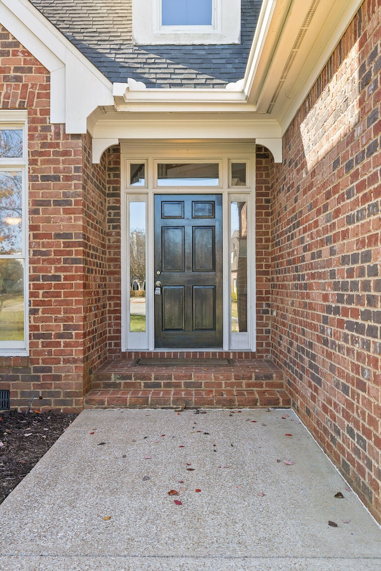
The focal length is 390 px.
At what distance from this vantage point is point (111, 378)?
4160 millimetres

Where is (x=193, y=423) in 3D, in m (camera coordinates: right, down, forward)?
(0.03, 1.25, 3.51)

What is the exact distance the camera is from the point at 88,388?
406 cm

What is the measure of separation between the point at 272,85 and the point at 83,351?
123 inches

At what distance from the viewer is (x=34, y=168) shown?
152 inches

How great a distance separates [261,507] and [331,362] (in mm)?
1103

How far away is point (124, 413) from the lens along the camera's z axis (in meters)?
3.80

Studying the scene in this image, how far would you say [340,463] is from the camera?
8.55ft

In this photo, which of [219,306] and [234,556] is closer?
[234,556]

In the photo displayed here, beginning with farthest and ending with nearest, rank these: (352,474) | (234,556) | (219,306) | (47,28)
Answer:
1. (219,306)
2. (47,28)
3. (352,474)
4. (234,556)

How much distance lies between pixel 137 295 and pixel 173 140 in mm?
1966

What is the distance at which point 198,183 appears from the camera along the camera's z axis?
501 cm

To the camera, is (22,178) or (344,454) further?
(22,178)

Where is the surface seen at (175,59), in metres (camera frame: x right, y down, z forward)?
(-0.18, -2.73, 4.68)

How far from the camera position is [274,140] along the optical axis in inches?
172

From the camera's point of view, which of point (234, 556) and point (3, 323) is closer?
point (234, 556)

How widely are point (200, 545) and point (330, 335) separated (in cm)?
162

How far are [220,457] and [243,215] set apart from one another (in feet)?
10.1

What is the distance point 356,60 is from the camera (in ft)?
7.81

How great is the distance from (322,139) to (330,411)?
2058 mm

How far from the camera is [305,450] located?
296cm

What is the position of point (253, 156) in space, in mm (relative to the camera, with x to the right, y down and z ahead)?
(808, -1651, 4941)

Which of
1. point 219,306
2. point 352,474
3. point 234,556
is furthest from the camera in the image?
point 219,306
